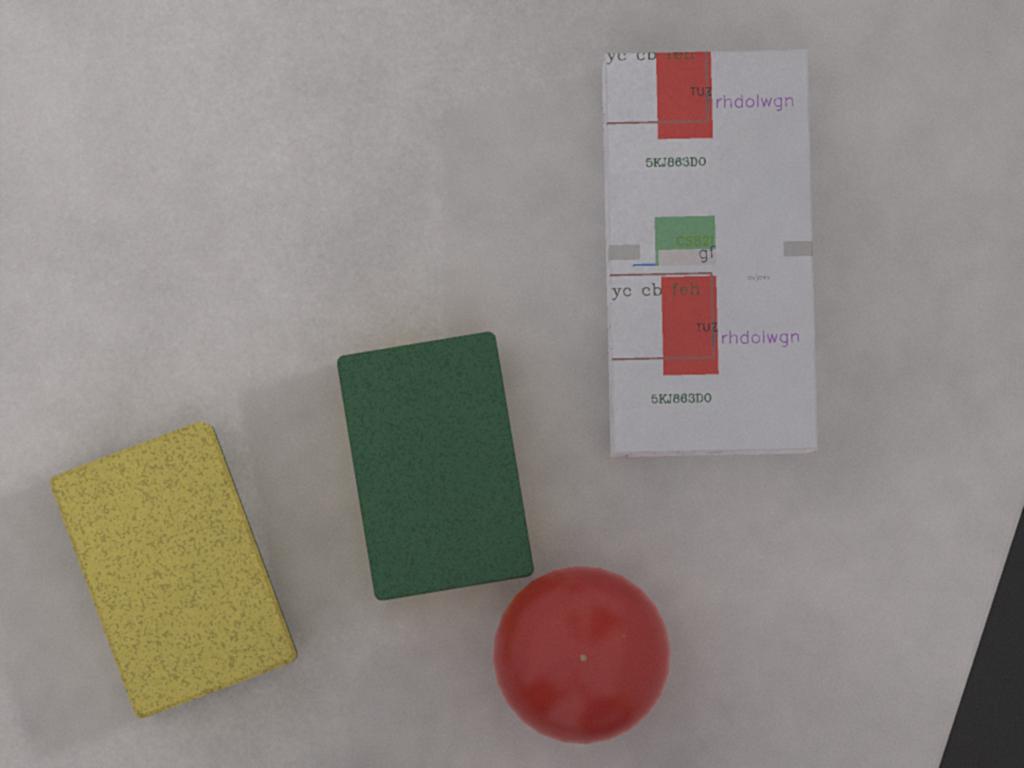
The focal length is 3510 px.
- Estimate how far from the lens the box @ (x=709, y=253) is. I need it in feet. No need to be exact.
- ~5 feet
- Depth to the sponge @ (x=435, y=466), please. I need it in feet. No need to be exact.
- ~5 feet
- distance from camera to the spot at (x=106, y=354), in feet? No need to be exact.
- ~5 feet
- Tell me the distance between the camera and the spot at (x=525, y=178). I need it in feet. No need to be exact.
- ~5 feet
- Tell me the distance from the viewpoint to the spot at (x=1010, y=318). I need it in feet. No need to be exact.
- ~5 feet
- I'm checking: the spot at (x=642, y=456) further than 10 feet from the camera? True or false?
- false
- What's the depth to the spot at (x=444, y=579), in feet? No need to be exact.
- ~5 feet
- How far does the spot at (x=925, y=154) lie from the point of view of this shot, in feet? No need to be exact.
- ~5 feet
